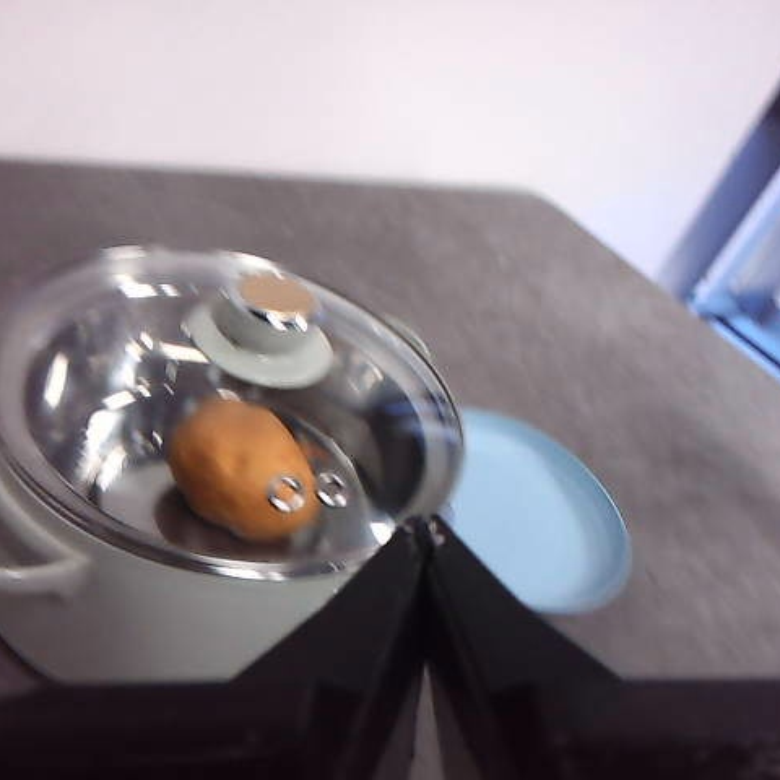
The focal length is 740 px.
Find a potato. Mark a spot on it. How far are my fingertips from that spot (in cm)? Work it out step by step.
Where the fingertips would meet: pixel (422, 539), depth ≈ 13.3 cm
Potato: pixel (233, 450), depth ≈ 39.3 cm
Forward = object depth - fingertip depth = 39.3 - 13.3 = 26.0 cm
Right of the fingertips ≈ -10.1 cm
Down from the fingertips ≈ 0.5 cm
Total distance = √(forward² + right² + down²) = √(26.0² + (-10.1)² + 0.5²) = 27.9 cm
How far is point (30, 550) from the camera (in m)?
0.298
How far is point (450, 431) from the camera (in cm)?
42.2
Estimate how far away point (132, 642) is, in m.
0.313
